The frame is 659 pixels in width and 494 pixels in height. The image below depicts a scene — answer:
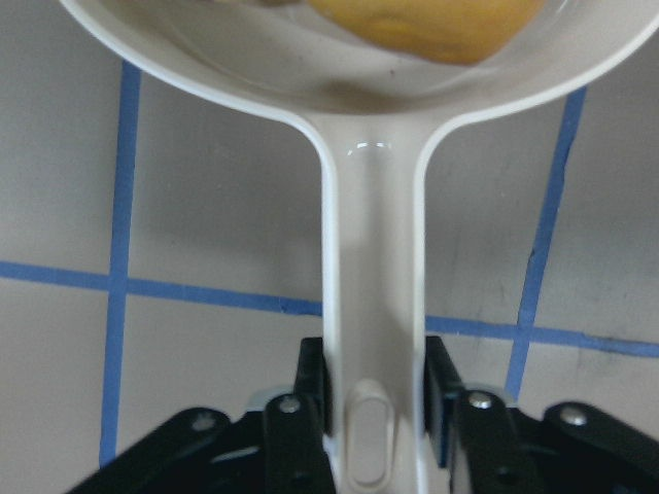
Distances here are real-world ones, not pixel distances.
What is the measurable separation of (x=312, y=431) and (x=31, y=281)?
238 millimetres

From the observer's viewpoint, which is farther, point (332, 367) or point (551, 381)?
point (551, 381)

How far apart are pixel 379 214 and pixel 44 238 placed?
0.683 feet

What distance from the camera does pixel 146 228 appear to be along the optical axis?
267mm

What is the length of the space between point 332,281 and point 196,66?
9.7 cm

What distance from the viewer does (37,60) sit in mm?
249

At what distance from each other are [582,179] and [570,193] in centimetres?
1.0

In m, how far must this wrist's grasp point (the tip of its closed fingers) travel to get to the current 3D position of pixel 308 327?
0.13

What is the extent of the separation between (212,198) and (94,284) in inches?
3.29

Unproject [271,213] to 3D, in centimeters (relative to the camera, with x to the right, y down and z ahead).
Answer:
(-3.7, -1.8, 26.9)

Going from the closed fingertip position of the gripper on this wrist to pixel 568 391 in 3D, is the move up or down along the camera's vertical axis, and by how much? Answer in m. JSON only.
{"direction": "down", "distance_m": 0.051}

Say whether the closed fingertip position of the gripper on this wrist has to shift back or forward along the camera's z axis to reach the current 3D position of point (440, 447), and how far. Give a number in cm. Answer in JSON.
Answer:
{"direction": "back", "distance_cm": 3.2}

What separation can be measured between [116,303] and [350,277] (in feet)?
0.59

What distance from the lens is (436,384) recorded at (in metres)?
0.13

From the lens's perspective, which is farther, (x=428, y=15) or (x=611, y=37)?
(x=428, y=15)

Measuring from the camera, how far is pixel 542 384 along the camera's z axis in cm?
29.5

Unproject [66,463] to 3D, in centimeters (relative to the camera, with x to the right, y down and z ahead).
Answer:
(-16.3, 13.1, 28.8)

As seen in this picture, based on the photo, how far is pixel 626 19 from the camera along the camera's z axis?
15.5 centimetres

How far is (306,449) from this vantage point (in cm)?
9.1

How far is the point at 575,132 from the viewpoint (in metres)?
0.27

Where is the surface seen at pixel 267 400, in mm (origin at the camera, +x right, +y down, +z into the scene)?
(-16, 36, 111)

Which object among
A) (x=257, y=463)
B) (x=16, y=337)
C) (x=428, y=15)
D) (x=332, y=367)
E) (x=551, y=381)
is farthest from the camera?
(x=551, y=381)

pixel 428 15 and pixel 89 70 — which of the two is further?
pixel 89 70

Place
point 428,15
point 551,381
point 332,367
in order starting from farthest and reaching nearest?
point 551,381
point 428,15
point 332,367

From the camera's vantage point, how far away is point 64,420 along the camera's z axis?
11.16 inches

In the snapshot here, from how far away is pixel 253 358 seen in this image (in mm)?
283

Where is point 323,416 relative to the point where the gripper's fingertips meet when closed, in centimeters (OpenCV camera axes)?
(-1.6, 1.1, -1.9)
